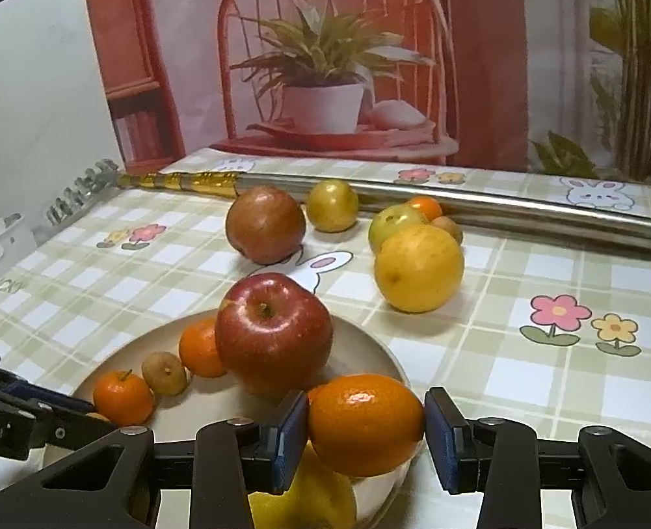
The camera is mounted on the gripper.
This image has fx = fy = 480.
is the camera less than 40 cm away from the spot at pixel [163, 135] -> Nope.
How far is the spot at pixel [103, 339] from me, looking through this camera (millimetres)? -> 347 mm.
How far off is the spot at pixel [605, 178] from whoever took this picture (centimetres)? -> 63.6 cm.
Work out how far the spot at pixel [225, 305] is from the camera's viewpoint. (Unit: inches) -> 9.7 in.
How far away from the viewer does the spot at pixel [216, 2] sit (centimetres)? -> 74.9 cm.
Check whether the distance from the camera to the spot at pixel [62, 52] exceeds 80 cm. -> Yep.
